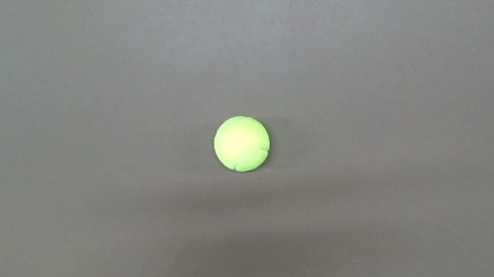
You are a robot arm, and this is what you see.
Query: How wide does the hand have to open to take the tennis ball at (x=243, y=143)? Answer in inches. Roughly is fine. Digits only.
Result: 3
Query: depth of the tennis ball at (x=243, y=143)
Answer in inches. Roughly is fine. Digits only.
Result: 21
